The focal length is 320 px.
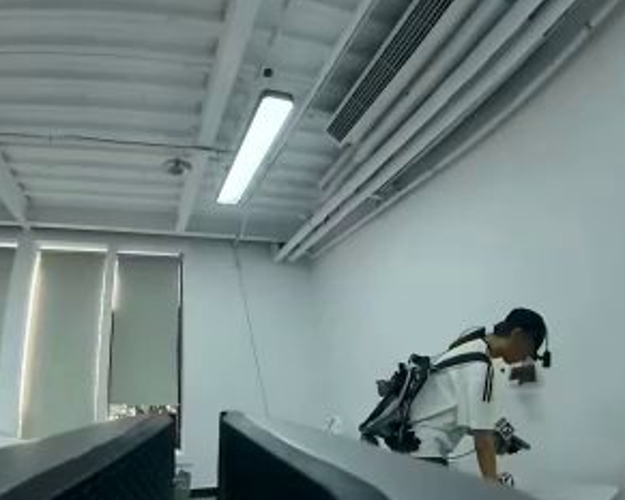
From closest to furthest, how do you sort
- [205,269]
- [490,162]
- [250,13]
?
[250,13] → [490,162] → [205,269]

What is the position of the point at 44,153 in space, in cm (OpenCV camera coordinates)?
(-202.0, -79.2, 188.4)

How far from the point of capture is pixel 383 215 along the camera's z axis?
2931 millimetres

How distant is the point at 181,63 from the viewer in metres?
1.61

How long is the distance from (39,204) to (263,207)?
2329mm

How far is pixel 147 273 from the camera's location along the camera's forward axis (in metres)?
3.12

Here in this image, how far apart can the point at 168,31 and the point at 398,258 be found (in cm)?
228.2

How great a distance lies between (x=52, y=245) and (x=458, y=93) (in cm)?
373.0

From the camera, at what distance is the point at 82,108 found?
165.2 cm

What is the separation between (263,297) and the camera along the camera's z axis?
3524 mm

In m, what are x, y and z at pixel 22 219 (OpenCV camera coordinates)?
(-2.757, -0.309, 2.307)

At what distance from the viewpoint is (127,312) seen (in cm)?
288.5

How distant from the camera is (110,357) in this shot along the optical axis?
264.9 centimetres

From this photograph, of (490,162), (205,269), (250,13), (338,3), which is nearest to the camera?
(250,13)

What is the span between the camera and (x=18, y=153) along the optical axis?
178.7 cm

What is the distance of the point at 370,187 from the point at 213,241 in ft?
6.10

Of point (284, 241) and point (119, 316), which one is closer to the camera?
point (119, 316)

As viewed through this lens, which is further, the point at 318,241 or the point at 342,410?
the point at 318,241

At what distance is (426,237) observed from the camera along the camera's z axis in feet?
8.26

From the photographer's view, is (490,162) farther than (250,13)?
Yes

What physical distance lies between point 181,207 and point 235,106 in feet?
3.95

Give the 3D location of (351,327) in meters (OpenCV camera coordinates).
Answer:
(0.383, 0.727, 3.184)

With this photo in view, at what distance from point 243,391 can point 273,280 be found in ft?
4.11
